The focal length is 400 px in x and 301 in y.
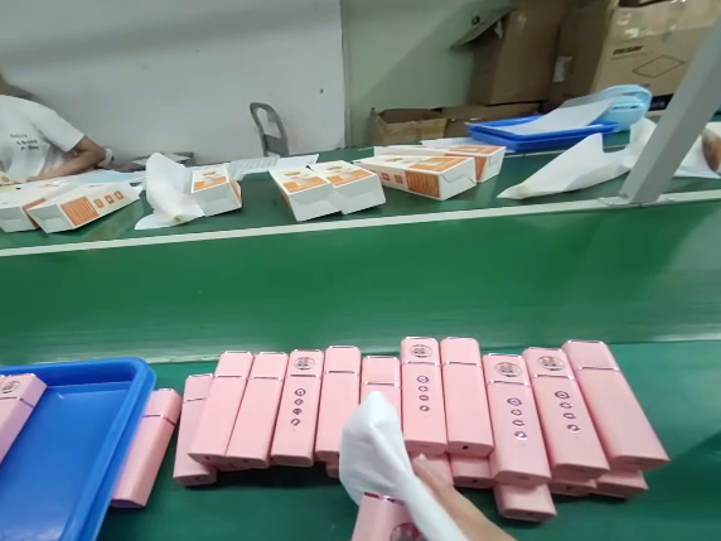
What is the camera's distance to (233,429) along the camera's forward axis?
0.254 metres

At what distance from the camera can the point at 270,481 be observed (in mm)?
260

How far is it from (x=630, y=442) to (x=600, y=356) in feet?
0.287

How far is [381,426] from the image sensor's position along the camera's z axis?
19.2 cm

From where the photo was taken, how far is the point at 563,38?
2533mm

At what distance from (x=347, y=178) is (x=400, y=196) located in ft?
0.510

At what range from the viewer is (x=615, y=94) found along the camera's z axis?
4.406ft

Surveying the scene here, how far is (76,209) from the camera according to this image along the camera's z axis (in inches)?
30.57

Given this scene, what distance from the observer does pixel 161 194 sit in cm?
81.9

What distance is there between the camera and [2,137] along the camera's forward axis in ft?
4.665

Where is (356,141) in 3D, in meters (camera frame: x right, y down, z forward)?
(-0.073, -1.254, 3.265)

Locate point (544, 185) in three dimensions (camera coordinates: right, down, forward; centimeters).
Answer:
(30.2, -18.4, 80.2)

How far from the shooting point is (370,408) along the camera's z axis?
205 mm

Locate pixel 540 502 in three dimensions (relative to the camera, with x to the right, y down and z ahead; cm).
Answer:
(11.1, 19.1, 24.4)
